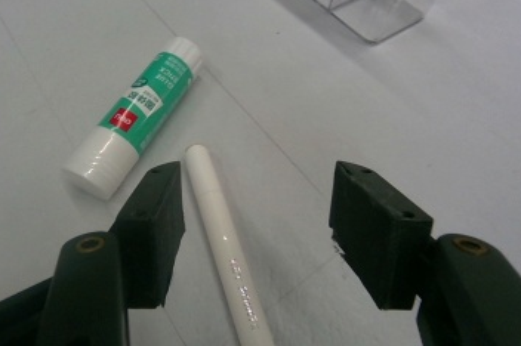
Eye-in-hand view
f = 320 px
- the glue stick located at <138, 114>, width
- 24 millimetres.
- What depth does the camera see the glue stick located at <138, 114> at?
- 155 millimetres.
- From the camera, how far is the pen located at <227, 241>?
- 139 millimetres.
